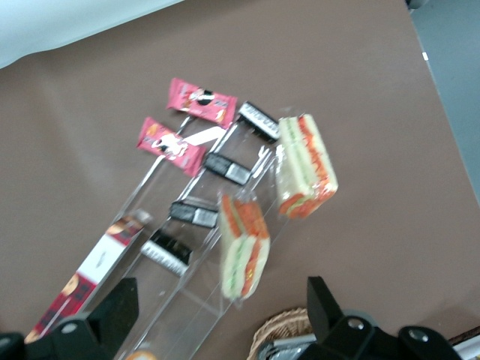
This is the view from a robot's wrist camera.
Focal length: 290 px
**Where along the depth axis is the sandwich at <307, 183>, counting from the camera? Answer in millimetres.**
333

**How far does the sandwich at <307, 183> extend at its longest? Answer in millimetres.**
143

